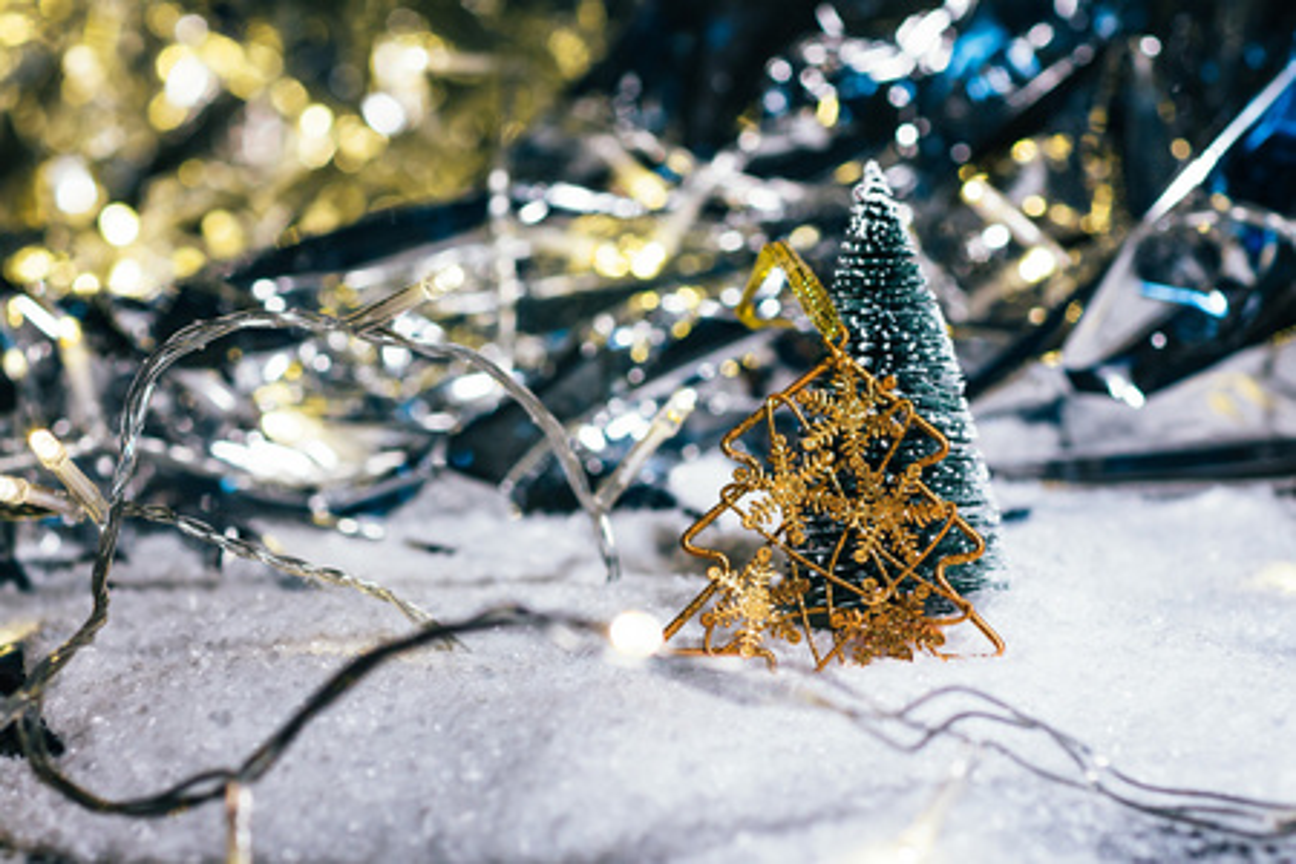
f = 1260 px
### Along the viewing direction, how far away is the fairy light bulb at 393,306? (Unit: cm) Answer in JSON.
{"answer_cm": 29.6}

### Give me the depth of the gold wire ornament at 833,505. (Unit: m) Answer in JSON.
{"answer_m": 0.296}

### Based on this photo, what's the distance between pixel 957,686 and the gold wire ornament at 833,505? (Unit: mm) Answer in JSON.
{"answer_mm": 49}

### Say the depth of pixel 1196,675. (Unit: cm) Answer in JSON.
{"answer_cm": 29.4}

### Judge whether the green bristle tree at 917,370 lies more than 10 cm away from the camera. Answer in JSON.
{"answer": true}

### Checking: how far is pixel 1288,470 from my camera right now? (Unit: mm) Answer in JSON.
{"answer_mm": 419}

